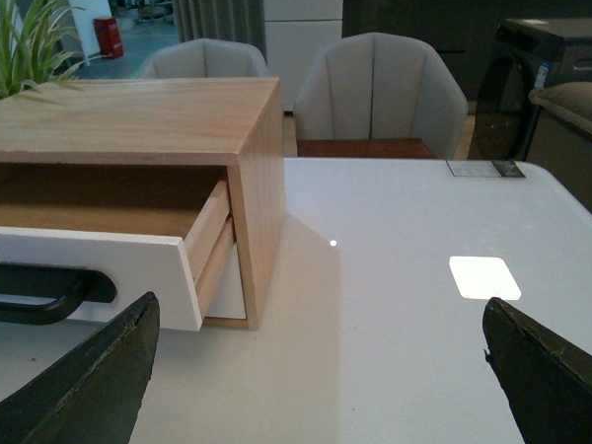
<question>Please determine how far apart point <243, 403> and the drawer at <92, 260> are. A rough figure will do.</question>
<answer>210 mm.</answer>
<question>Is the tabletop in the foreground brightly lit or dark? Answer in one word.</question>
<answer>Bright</answer>
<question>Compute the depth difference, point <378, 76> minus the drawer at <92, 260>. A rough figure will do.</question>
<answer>926 mm.</answer>
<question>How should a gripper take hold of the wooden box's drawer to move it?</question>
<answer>Grasp the black handle on its white front and move it straight along its sliding direction.</answer>
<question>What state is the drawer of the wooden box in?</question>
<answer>Pulled open</answer>
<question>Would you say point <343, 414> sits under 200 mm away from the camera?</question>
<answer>No.</answer>
